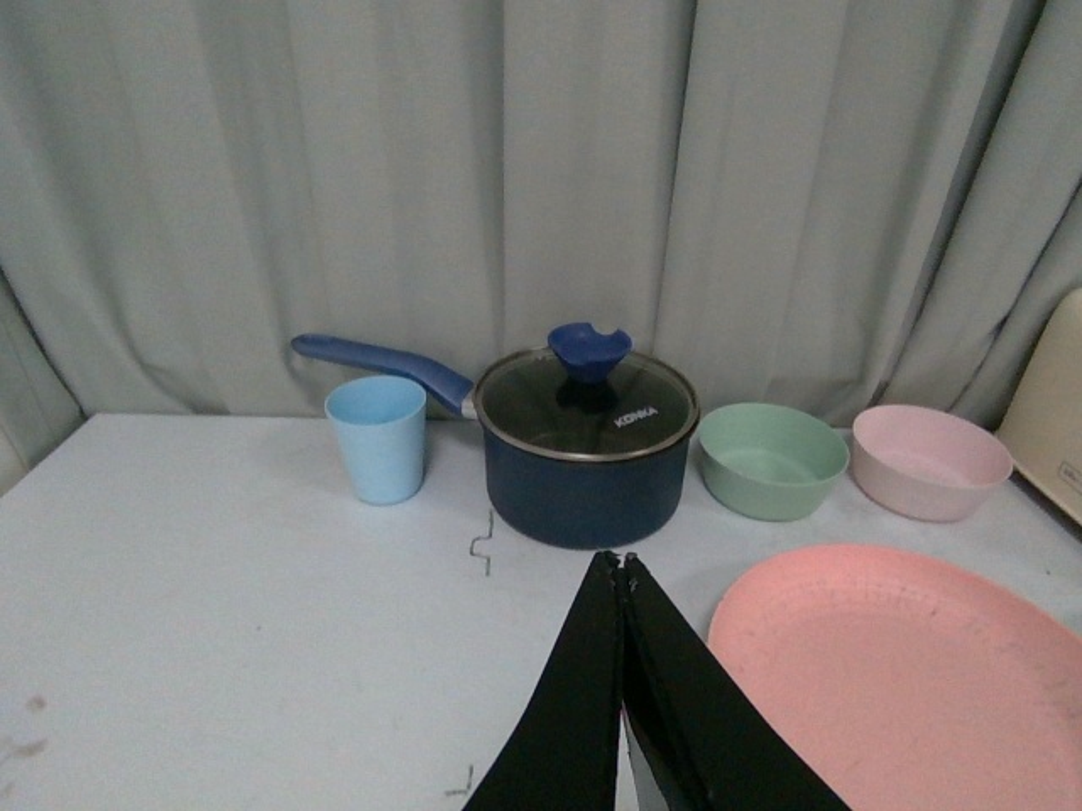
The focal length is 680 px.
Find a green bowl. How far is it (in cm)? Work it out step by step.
Location: (775, 460)
Edges: (704, 461), (847, 461)
Size in the image = 847 - 704 = 143 px
Actual size ≈ 11.4 cm
Distance from the camera = focal length × actual size / size in the image = 680 × 11.4 / 143 = 54.2 cm
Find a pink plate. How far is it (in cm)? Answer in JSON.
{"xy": [922, 685], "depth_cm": 39.3}
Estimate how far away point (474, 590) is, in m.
0.47
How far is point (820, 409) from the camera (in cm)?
63.5
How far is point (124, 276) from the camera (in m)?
0.55
